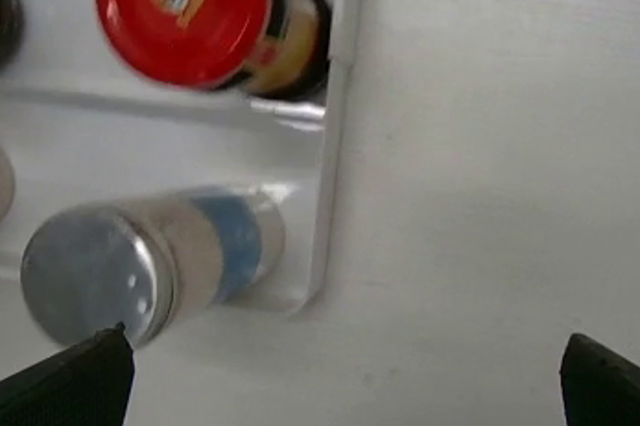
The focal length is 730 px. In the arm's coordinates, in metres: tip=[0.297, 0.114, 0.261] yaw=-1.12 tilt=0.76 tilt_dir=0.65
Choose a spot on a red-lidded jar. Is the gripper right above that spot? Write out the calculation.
Red-lidded jar: pixel (196, 4)
Spot straight below the gripper: (450, 232)
Gap right in the image: about -0.080 m
Gap up in the image: about 0.092 m
Image right, in the arm's axes = (cos(yaw), sin(yaw)) = (cos(-1.12), sin(-1.12)) = (0.436, -0.900)
Image up, in the arm's axes = (-sin(yaw), cos(yaw)) = (0.900, 0.436)
Move = gap right * image right + gap up * image up = -0.080 * (0.436, -0.900) + 0.092 * (0.900, 0.436) = (0.048, 0.112) m
Goal = tip + move = (0.297, 0.114) + (0.048, 0.112) = (0.345, 0.226) m
Length of the move = sqrt(0.048^2 + 0.112^2) = 0.122 m
Lined up (within 0.02 m)? 0.122 >= 0.02, so no
